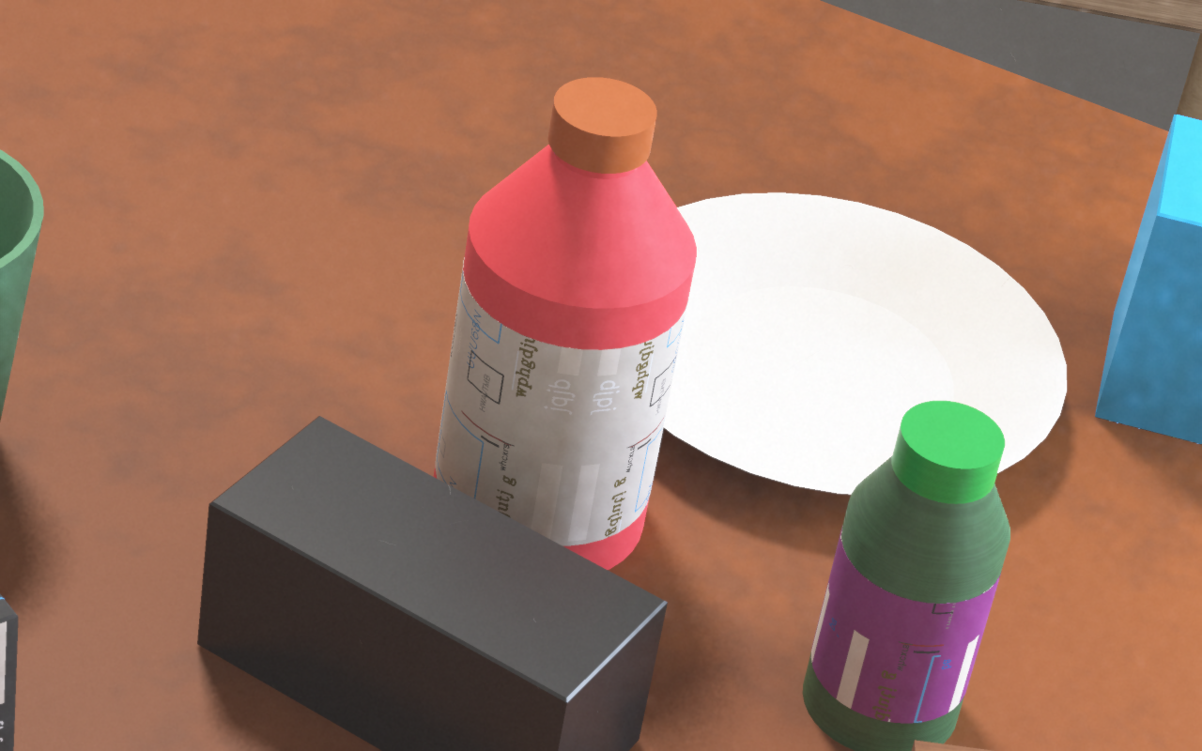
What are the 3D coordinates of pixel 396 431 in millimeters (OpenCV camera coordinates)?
(-66, 18, 1028)

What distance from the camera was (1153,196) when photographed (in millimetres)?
1075

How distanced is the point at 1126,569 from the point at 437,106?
0.320m

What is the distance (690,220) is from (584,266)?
20.4cm

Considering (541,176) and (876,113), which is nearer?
(541,176)

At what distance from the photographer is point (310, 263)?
109.1cm

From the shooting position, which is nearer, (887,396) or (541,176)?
(541,176)

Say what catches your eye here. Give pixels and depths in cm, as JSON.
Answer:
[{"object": "block", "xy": [419, 608], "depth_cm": 88.1}, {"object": "plate", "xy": [848, 338], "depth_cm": 109.4}]

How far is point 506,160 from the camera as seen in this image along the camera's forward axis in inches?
45.50

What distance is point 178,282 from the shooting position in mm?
1073

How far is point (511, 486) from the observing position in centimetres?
96.0

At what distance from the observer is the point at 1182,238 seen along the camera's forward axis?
103.5 cm

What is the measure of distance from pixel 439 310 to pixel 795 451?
134 millimetres

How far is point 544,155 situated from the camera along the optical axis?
924 mm

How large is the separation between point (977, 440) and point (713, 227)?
241 millimetres

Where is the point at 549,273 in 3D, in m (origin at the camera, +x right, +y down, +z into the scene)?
(-0.015, -0.029, 0.915)

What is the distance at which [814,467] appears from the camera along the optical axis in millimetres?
1024

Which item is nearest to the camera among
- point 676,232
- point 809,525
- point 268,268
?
point 676,232
